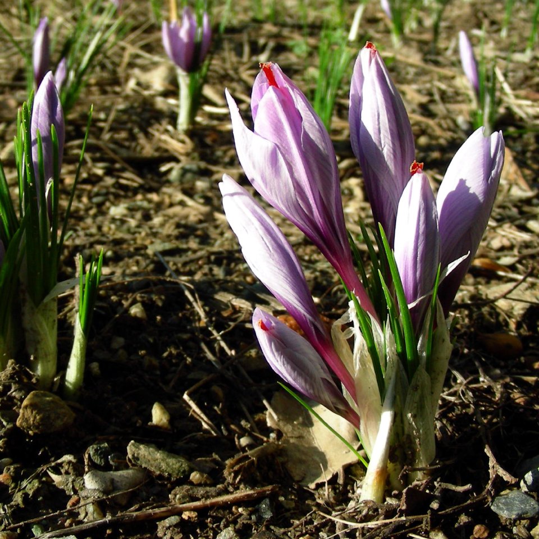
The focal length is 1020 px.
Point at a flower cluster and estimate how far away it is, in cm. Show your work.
Pixel: (320, 218)
Edges: (368, 42), (381, 494)
Apparent size = sqrt((381 - 368)^2 + (494 - 42)^2) = 452 px
True size: about 11.1 cm
Distance = focal length * true size / apparent size = 1020 * 11.1 / 452 = 25.0 cm
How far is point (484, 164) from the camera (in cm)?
24.4
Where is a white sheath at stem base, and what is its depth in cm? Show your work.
Pixel: (380, 451)
Edges: (372, 499), (393, 374)
Apparent size = sqrt((393 - 372)^2 + (499 - 374)^2) = 127 px
True size: about 3.2 cm
Distance = focal length * true size / apparent size = 1020 * 3.2 / 127 = 25.7 cm
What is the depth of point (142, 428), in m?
0.303
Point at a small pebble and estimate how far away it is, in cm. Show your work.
Pixel: (44, 414)
Edges: (19, 413), (74, 414)
Apparent size = sqrt((74 - 19)^2 + (414 - 413)^2) = 55 px
True size: about 1.5 cm
Distance = focal length * true size / apparent size = 1020 * 1.5 / 55 = 27.8 cm
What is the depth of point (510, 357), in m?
0.335
